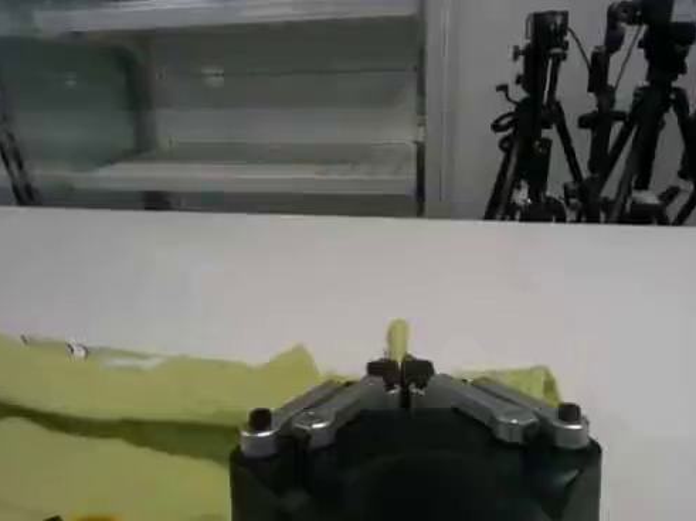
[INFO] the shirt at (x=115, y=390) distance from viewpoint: 316 mm.
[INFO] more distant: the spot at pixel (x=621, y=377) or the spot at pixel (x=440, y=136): The spot at pixel (x=440, y=136).
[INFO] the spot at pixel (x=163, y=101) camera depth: 1508 mm.
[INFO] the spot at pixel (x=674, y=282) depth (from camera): 404 mm.
